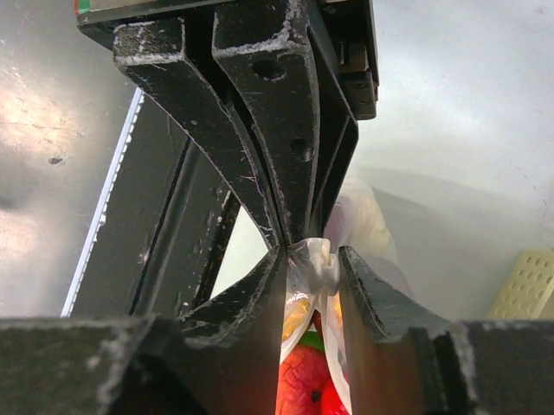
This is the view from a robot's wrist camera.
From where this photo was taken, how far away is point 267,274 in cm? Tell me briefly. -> The distance between the lens and point 267,274 is 10.7 centimetres.
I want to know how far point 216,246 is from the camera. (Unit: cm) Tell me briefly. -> Relative to the camera, point 216,246 sits at a depth of 40.3 centimetres.
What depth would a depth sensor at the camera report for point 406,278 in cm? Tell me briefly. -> Point 406,278 has a depth from the camera of 38.1 centimetres.
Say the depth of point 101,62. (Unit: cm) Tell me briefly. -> The z-distance from the camera to point 101,62 is 41.3 centimetres.
